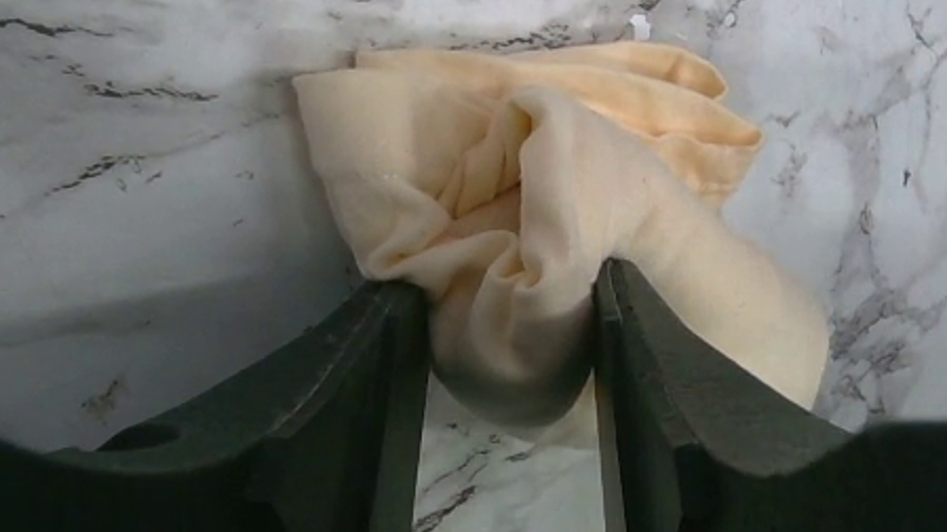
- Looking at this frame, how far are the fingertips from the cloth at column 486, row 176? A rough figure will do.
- Roughly 0.02 metres.
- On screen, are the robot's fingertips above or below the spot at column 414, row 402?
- Above.
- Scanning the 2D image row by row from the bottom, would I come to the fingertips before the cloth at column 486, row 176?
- Yes.
